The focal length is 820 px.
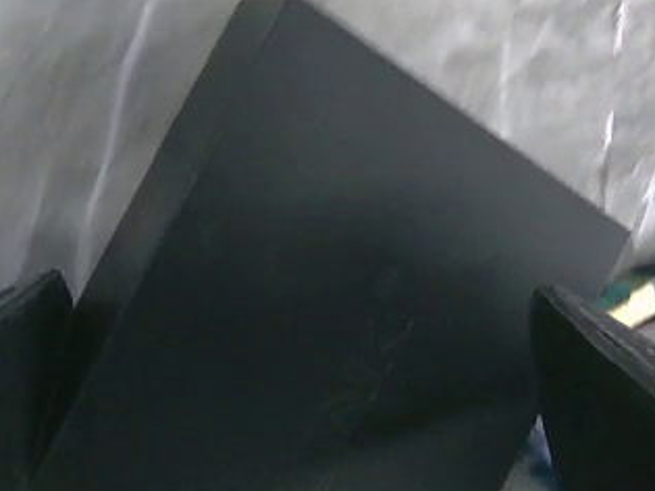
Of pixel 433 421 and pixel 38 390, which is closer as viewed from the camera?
pixel 38 390

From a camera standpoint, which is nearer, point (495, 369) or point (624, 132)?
point (495, 369)

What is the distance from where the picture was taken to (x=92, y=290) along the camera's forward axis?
0.151 metres

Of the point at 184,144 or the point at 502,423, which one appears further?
the point at 502,423

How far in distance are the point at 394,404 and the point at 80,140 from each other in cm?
7.8

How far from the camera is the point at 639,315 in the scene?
0.707 feet

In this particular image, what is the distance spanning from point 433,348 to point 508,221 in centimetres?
2.9

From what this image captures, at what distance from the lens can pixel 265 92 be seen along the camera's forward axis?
133mm

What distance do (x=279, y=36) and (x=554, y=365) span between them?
0.070 metres

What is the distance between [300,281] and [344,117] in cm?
3.0

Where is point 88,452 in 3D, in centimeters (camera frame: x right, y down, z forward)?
(-3.9, 3.4, 13.5)

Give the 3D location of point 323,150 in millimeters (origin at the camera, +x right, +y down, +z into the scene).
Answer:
(-1, -16, 140)

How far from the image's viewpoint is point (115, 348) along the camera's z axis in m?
0.133

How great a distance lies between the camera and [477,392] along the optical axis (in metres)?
0.167

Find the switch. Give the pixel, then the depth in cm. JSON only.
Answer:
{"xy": [331, 385], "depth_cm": 15.2}

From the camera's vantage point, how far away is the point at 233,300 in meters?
0.140

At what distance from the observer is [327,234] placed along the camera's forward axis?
5.66 inches

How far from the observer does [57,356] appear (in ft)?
0.480
